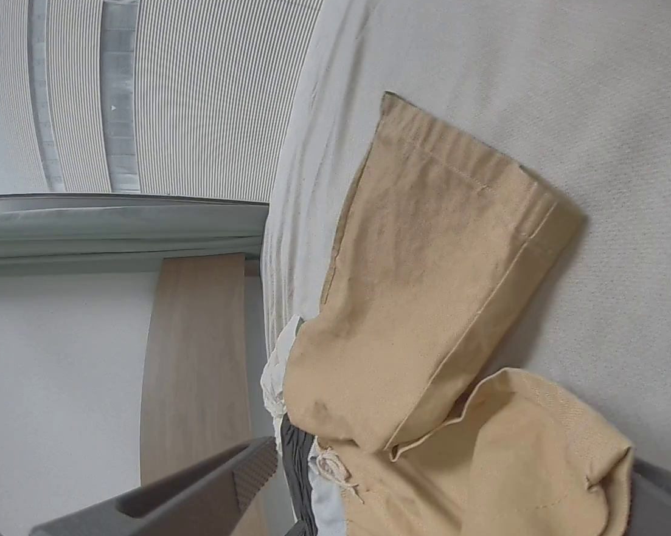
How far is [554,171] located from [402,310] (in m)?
0.15

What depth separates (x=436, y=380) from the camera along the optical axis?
5.71 inches

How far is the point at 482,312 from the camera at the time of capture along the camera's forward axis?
0.12 meters

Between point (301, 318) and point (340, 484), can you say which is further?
point (301, 318)

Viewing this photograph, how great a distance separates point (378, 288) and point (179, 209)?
1280 millimetres

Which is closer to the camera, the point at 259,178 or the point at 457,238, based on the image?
the point at 457,238

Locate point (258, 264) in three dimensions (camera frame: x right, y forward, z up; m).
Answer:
(-0.375, 1.578, 0.021)

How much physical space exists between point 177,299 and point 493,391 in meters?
1.43

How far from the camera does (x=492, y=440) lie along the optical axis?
105 millimetres

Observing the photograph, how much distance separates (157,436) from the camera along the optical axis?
957mm

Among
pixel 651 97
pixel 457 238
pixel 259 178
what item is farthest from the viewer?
pixel 259 178

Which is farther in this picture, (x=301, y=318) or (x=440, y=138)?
(x=301, y=318)

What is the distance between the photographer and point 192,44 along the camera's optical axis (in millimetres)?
954

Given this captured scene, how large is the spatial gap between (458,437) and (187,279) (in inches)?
57.54

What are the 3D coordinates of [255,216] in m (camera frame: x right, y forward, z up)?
(-0.358, 1.422, 0.228)

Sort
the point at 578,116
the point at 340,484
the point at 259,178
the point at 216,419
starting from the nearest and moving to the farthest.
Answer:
the point at 578,116
the point at 340,484
the point at 216,419
the point at 259,178

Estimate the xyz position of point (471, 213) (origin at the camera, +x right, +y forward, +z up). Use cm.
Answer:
(7.4, 16.3, 3.1)

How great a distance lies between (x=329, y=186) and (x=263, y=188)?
1.05 meters

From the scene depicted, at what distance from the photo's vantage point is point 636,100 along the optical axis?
0.232 feet

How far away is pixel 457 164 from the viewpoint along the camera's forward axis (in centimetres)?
17.0

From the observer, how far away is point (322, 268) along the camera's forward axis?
47.7 cm

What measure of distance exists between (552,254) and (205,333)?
1324 mm

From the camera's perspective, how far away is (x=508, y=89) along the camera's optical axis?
134mm
